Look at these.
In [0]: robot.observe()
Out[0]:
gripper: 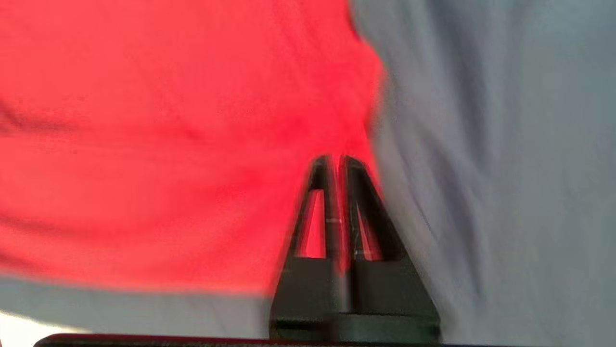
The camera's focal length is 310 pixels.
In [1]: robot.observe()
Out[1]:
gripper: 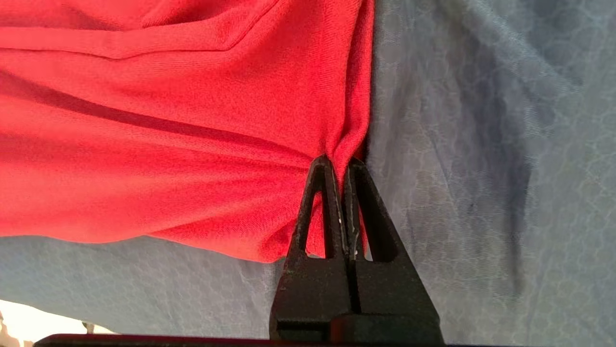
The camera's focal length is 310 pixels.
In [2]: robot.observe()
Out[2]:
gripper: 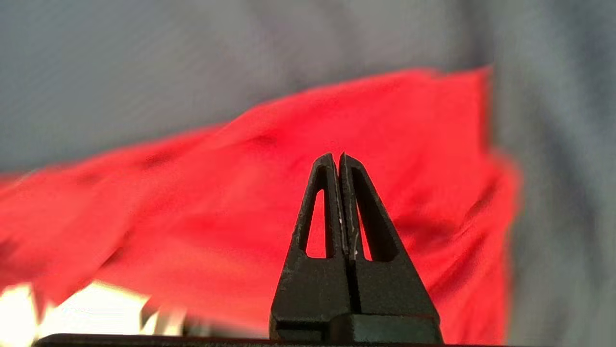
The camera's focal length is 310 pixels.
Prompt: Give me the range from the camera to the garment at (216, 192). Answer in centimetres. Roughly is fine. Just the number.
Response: 25

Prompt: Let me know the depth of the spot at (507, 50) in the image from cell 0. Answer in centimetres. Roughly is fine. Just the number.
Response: 17

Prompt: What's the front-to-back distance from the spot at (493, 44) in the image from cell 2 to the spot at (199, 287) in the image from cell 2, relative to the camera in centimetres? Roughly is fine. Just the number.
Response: 6

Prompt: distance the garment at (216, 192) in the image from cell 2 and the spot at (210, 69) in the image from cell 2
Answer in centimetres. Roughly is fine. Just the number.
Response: 10

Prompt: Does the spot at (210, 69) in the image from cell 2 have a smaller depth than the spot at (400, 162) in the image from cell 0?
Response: no

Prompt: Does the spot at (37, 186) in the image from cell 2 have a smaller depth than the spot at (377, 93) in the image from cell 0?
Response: no

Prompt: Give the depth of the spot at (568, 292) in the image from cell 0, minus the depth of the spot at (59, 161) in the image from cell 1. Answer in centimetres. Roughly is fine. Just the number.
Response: 4

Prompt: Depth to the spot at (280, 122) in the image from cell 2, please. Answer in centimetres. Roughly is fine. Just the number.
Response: 23

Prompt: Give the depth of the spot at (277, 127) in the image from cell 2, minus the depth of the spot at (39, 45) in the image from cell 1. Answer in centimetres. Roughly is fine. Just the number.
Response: 10

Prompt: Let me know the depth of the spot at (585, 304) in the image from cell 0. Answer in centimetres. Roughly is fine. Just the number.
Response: 20

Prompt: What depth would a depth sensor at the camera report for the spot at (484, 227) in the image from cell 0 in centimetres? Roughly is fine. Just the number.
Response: 19

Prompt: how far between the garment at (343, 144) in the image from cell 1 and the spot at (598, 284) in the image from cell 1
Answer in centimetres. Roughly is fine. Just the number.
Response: 13

